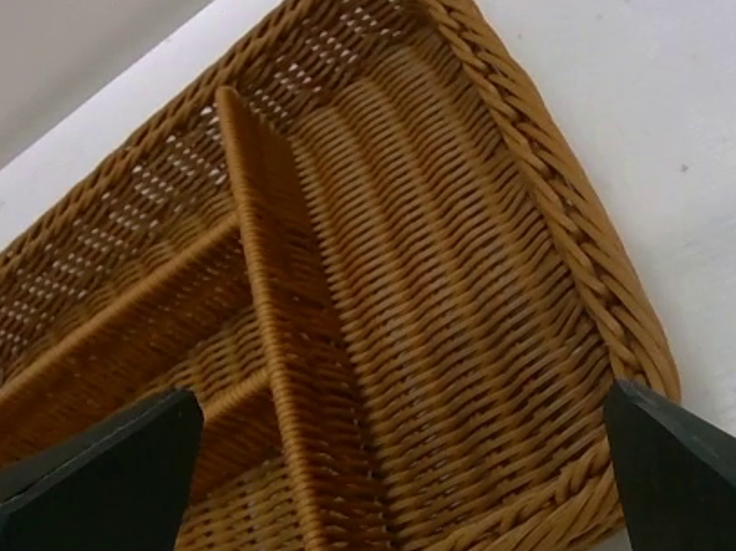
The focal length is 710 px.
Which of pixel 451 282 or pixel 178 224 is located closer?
pixel 451 282

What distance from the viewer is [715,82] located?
273 mm

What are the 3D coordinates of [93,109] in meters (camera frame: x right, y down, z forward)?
(-0.223, -0.135, 0.603)

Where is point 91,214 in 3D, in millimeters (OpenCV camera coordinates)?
(-158, -35, 422)

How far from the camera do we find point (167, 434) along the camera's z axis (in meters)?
0.133

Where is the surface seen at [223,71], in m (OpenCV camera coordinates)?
(-0.073, -0.104, 0.376)

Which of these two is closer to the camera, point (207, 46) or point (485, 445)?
point (485, 445)

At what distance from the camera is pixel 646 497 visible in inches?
4.66

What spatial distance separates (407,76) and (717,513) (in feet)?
1.019

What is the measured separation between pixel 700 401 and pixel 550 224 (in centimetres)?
8.0

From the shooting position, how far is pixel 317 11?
1.180ft

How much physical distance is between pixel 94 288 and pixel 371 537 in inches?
11.44

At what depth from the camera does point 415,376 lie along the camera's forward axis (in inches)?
11.53

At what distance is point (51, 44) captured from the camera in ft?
2.017

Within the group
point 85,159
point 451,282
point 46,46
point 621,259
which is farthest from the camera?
point 46,46

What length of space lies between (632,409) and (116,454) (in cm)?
8.9

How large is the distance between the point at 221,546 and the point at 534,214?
0.663 ft

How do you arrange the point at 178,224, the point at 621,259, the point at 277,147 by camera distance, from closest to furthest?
the point at 621,259, the point at 277,147, the point at 178,224

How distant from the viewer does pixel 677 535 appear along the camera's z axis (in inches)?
4.07

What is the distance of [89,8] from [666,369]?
0.561 metres

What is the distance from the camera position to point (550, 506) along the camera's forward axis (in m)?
0.185

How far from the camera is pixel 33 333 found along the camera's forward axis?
484mm

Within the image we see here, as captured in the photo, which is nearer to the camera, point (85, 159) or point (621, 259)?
point (621, 259)
